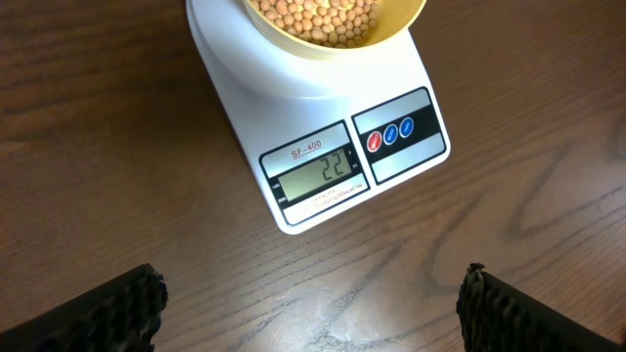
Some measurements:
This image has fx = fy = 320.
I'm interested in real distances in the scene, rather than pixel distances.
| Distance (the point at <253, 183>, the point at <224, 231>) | 1.6 inches |
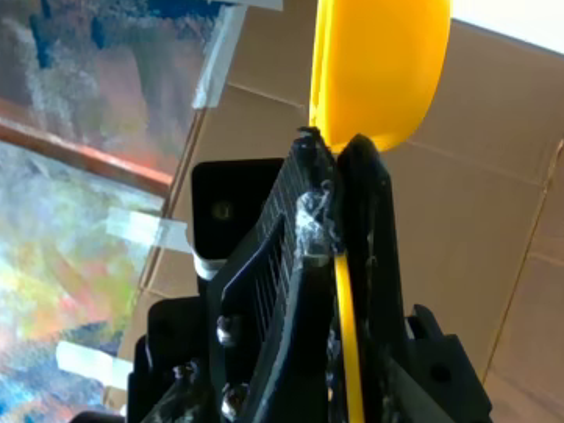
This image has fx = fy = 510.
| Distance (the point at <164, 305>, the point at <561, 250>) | 29.2 inches |
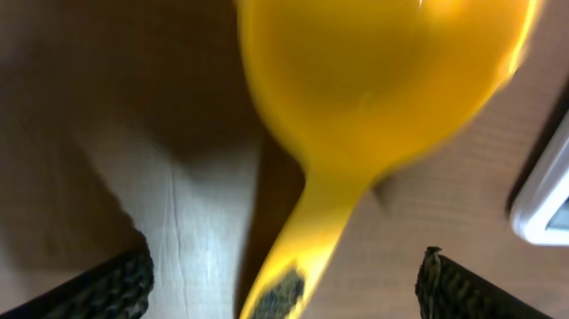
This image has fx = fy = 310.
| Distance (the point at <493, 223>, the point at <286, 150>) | 4.5 inches |
